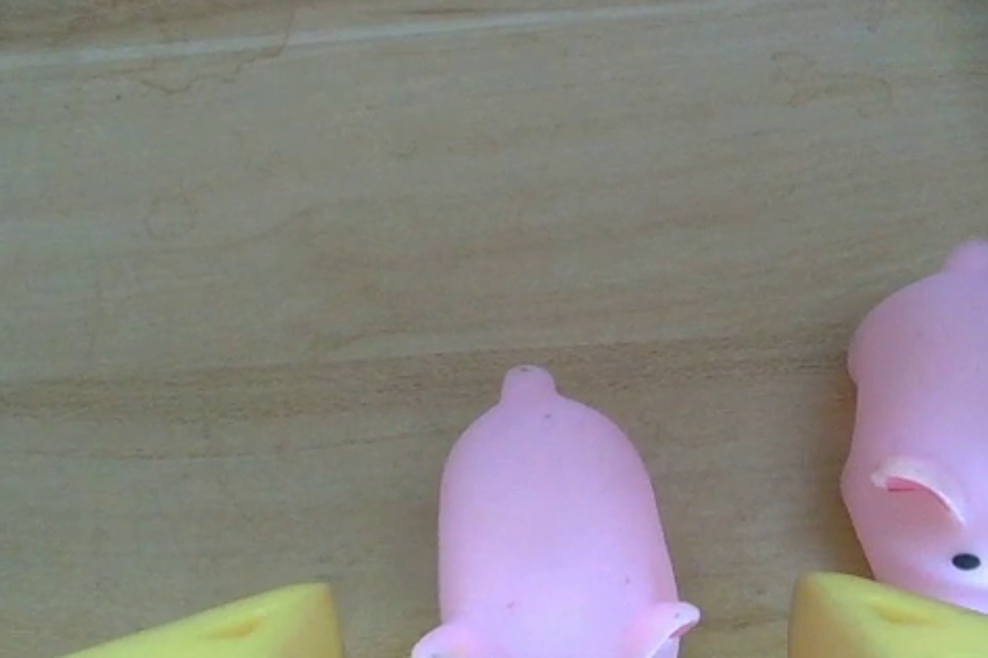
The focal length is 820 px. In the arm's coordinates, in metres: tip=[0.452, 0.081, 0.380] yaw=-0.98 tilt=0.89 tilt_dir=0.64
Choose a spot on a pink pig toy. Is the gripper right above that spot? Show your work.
Pink pig toy: pixel (565, 619)
Where the gripper would land: (565, 616)
Gap right in the image ≈ 0.000 m
Gap up in the image ≈ 0.000 m
Image right, in the arm's axes = (cos(yaw), sin(yaw)) = (cos(-0.98), sin(-0.98)) = (0.557, -0.830)
Image up, in the arm's axes = (-sin(yaw), cos(yaw)) = (0.830, 0.557)
Move = gap right × image right + gap up × image up = 0.000 × (0.557, -0.830) + 0.000 × (0.830, 0.557) = (0.000, 0.000) m
New position = tip + move = (0.452, 0.081) + (0.000, 0.000) = (0.452, 0.081) m
Distance to move = √(0.000² + 0.000²) = 0.000 m
Lined up (within 0.02 m)? 0.000 < 0.02, so yes
